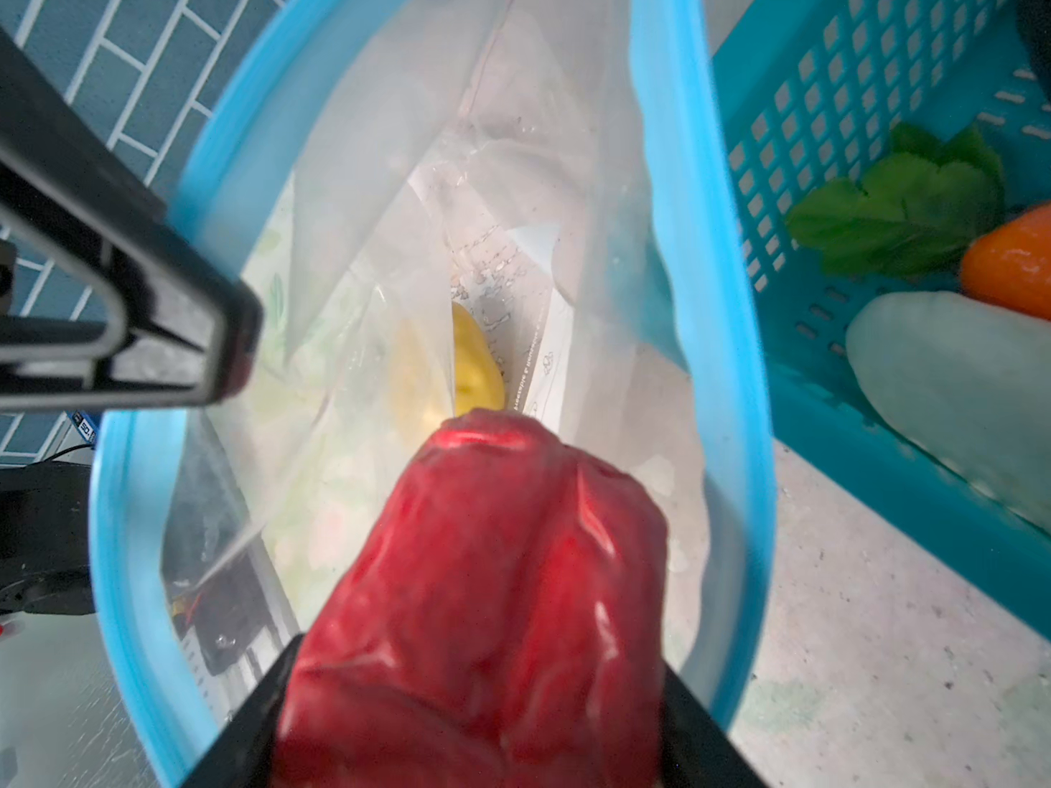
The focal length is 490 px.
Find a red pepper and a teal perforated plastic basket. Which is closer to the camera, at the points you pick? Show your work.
Red pepper: pixel (478, 669), depth ≈ 6.7 cm
Teal perforated plastic basket: pixel (875, 36), depth ≈ 16.4 cm
Compare the depths: 6.7 < 16.4
Answer: red pepper
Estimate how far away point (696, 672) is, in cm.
9.7
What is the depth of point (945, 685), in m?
0.177
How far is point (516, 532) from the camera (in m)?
0.073
